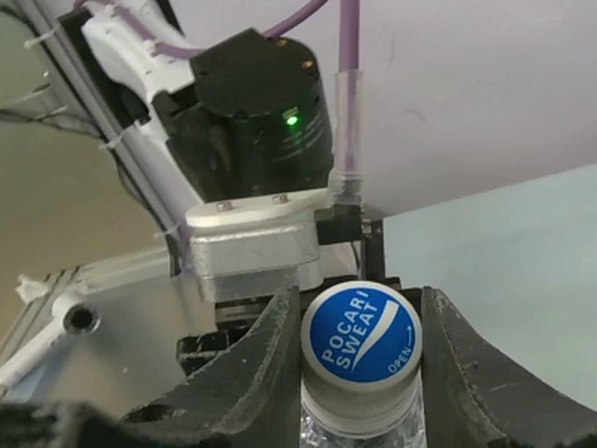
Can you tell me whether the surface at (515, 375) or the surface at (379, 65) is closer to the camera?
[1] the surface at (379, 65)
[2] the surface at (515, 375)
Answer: [2]
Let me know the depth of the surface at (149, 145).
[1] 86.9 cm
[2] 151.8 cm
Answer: [1]
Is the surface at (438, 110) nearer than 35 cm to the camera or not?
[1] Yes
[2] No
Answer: [2]
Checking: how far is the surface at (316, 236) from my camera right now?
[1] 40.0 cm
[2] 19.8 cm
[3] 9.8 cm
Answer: [2]
